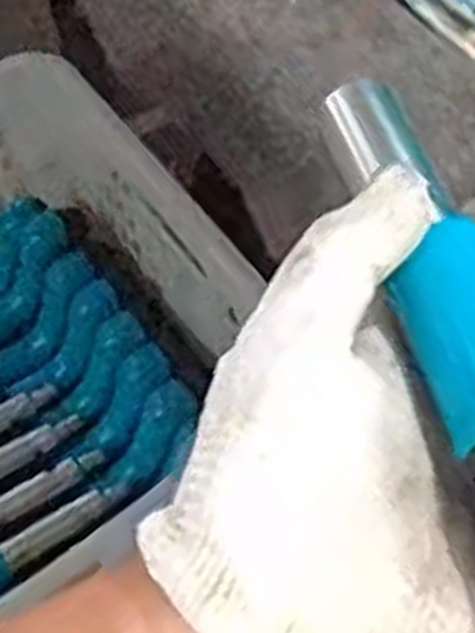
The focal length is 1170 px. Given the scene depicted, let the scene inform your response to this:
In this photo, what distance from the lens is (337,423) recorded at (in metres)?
0.251

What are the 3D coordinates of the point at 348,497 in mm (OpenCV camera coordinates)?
(23, 37, 243)

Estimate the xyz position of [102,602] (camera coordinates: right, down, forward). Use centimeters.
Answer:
(-2.9, 6.0, 25.5)

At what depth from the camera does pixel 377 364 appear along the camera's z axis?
27.8 cm

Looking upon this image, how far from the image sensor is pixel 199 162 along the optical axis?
42.0cm

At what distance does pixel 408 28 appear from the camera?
420mm

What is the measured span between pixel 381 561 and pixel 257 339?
5.4cm

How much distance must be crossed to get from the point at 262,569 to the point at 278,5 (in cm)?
25.4

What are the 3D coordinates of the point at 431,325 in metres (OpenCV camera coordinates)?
(0.046, 0.002, 0.275)

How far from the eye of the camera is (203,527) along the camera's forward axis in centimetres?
24.4

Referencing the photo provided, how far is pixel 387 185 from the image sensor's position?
0.279m

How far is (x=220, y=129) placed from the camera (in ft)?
1.371

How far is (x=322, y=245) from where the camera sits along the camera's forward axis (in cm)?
27.1

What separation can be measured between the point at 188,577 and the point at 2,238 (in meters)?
0.709

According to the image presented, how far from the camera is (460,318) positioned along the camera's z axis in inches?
10.68
